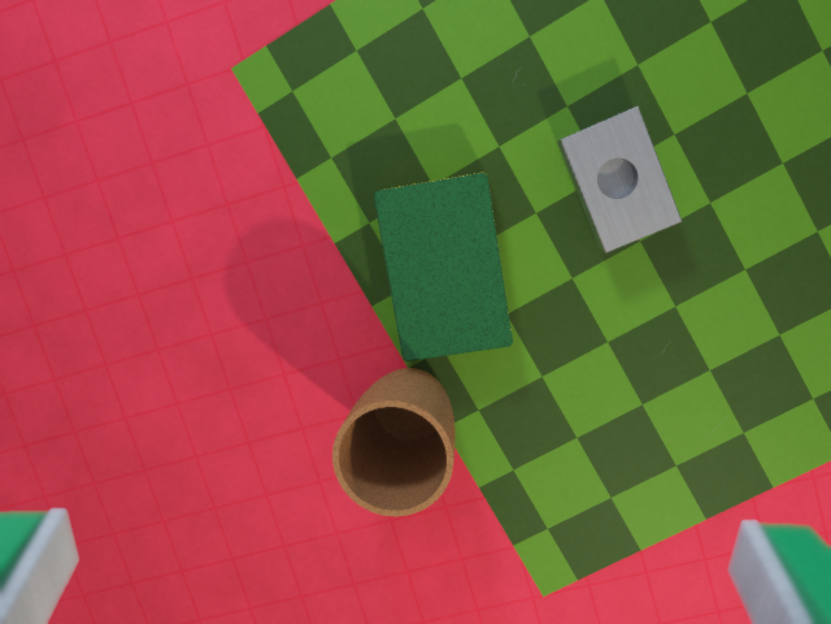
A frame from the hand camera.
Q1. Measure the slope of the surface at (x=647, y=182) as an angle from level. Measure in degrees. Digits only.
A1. 0

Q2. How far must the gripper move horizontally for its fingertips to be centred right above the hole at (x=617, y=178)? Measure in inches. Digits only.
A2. 3.4

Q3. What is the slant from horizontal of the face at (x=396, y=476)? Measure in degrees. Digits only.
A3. 87

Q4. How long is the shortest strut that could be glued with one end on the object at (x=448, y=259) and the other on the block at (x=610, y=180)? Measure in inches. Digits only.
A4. 1.7

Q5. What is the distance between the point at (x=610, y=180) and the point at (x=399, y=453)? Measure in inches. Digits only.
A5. 7.8

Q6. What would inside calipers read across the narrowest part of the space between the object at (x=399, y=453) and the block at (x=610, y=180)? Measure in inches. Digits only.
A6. 4.7

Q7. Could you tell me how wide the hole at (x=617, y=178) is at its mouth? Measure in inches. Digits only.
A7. 0.9

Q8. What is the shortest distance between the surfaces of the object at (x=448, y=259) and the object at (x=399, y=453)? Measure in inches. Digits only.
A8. 0.3

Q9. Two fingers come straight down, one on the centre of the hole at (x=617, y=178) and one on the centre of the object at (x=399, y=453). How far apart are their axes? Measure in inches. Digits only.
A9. 7.0

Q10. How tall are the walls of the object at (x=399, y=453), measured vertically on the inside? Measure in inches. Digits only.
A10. 3.4

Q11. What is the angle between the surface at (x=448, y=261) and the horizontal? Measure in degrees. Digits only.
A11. 0

